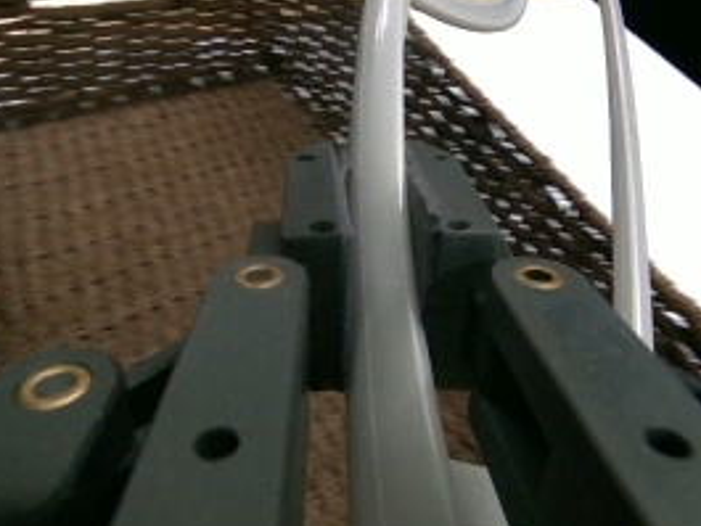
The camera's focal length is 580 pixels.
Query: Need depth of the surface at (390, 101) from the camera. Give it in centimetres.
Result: 10.7 cm
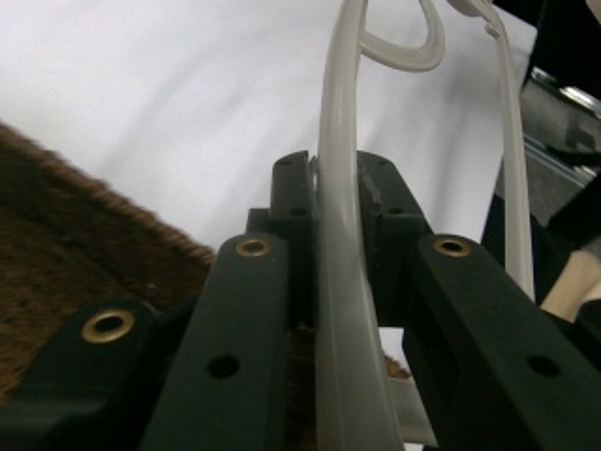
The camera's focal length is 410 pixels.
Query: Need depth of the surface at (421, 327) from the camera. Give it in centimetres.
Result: 8.2 cm
